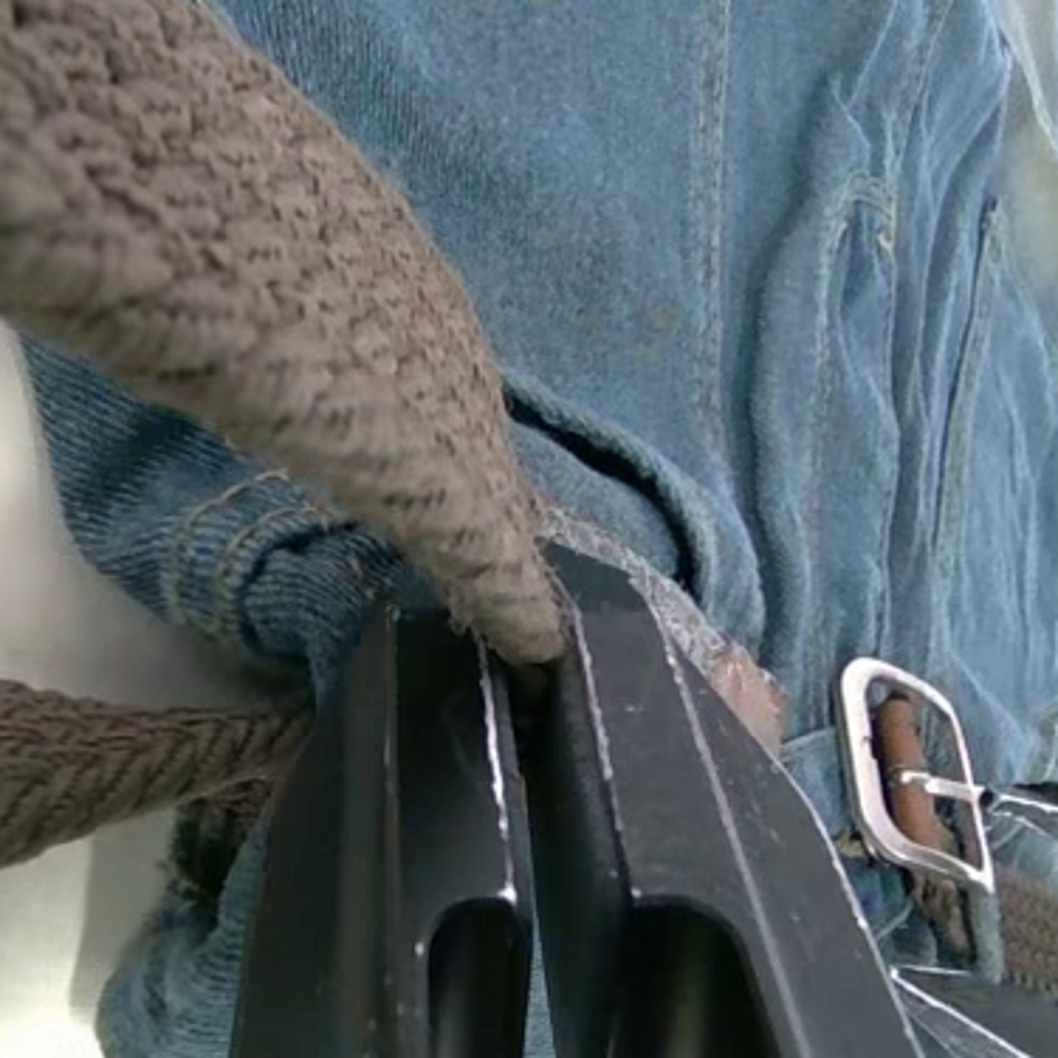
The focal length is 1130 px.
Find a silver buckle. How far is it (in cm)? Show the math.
Pixel: (974, 870)
Endpoints: (896, 667), (928, 874)
Span in pixels = √((928 - 896)² + (874 - 667)²) = 209 px
Actual span ≈ 4.2 cm
Distance from the camera = focal length · actual span / span in pixels = 1130 · 4.2 / 209 = 22.7 cm
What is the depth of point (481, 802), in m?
0.063
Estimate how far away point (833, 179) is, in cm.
23.6
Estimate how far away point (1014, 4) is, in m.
0.336
